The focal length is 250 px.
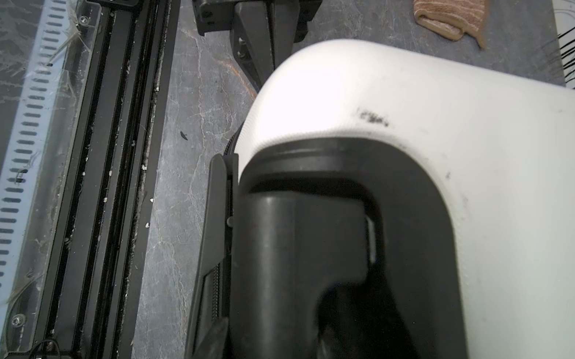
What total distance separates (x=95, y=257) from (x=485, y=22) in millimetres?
737

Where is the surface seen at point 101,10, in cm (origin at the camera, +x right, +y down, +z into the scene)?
(-26.0, -22.0, 33.2)

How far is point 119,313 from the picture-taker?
0.268m

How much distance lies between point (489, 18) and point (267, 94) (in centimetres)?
61.9

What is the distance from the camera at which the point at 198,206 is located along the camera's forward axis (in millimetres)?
313

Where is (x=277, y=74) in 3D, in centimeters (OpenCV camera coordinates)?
(-0.4, -3.8, 9.7)

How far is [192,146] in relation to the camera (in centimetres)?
32.7

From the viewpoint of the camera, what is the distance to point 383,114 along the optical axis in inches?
3.38

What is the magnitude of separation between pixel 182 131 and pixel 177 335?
240mm

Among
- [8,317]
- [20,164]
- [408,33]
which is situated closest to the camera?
[8,317]

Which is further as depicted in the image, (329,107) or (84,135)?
(84,135)

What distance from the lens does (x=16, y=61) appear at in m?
0.291

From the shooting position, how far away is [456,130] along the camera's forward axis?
0.294 ft

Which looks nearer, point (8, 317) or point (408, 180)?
point (408, 180)

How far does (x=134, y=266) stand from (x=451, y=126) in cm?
33.0

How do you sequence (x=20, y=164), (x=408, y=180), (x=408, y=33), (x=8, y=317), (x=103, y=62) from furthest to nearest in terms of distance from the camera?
(x=408, y=33), (x=103, y=62), (x=20, y=164), (x=8, y=317), (x=408, y=180)

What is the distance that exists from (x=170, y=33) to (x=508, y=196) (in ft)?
1.357

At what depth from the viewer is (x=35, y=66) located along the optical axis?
11.62 inches

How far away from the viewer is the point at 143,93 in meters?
0.331

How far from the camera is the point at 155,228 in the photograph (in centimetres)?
29.6

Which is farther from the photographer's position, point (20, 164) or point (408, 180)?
point (20, 164)

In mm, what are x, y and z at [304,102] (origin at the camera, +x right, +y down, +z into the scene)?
(5, -25, 87)
